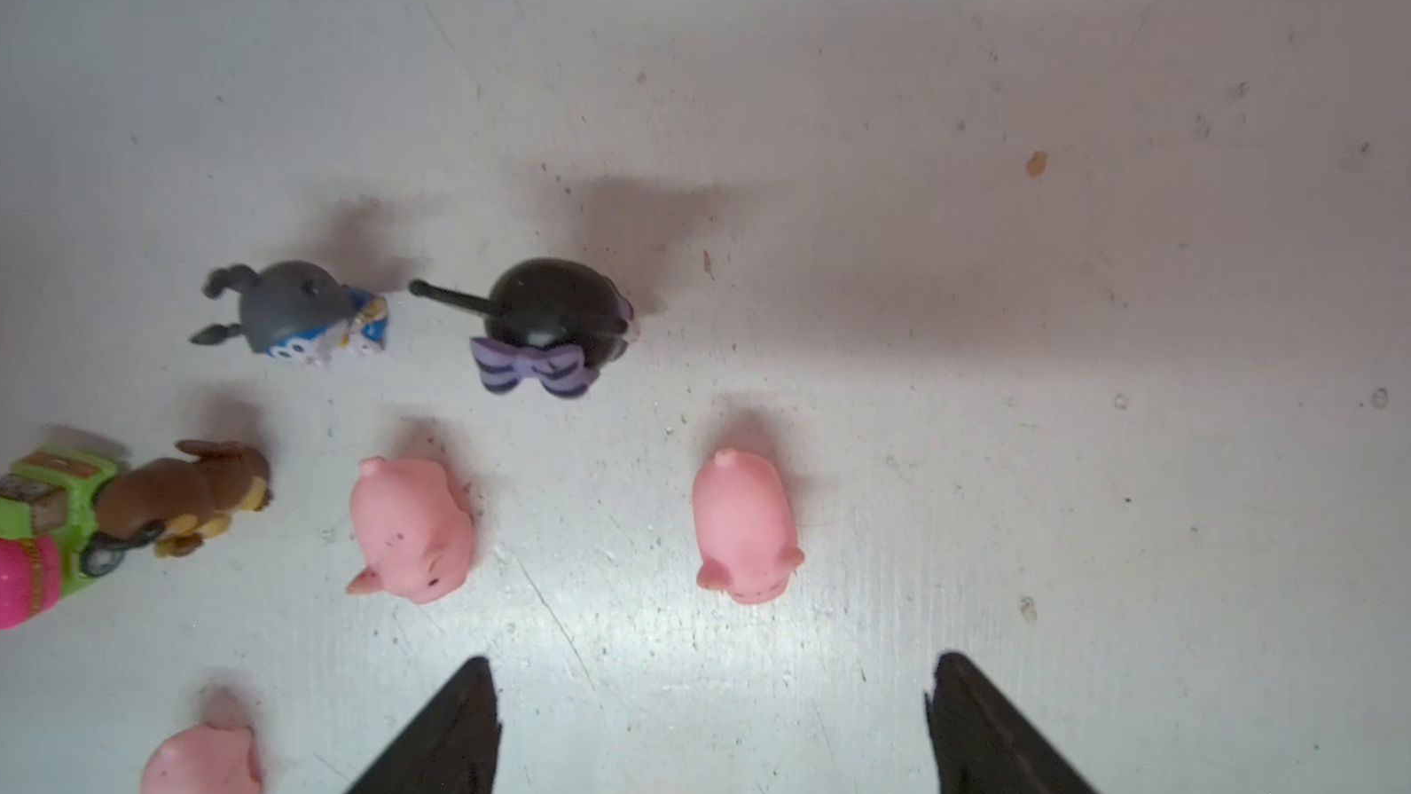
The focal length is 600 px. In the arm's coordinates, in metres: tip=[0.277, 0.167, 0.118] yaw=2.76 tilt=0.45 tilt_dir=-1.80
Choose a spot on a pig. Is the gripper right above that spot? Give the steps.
Pig: at (744, 530)
Spot straight below the gripper: (733, 519)
Error right in the image ~ 0.004 m
Error up in the image ~ -0.003 m
Image right, in the arm's axes = (cos(yaw), sin(yaw)) = (cos(2.76), sin(2.76)) = (-0.928, 0.372)
Image up, in the arm's axes = (-sin(yaw), cos(yaw)) = (-0.372, -0.928)
Move = error right * image right + error up * image up = 0.004 * (-0.928, 0.372) + (-0.003) * (-0.372, -0.928) = (-0.003, 0.004) m
Target = tip + move = (0.277, 0.167) + (-0.003, 0.004) = (0.274, 0.171) m
Length of the move = sqrt((-0.003)**2 + 0.004**2) = 0.005 m
Lined up (within 0.02 m)? 0.005 < 0.02, so yes
